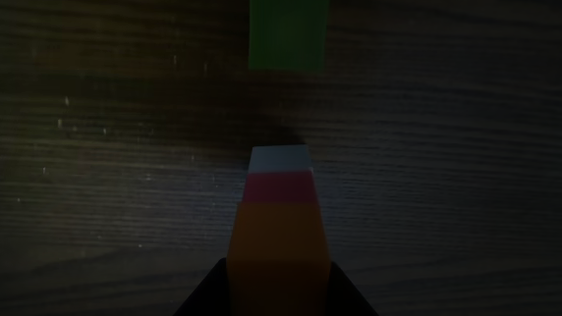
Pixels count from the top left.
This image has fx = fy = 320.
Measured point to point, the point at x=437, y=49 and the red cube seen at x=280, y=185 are 8.9cm apart.
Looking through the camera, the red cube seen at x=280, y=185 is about 11.1cm away.
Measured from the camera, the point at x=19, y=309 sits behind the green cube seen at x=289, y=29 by 7.7cm.
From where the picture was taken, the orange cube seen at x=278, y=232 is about 8.7cm away.
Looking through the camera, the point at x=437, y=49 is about 13.5cm away.
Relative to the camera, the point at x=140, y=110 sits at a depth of 14.1cm.
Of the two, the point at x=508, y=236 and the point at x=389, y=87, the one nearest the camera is the point at x=389, y=87.
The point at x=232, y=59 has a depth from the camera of 13.4cm.
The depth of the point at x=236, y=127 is 14.5cm.
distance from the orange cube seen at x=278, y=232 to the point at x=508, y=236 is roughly 14.9cm
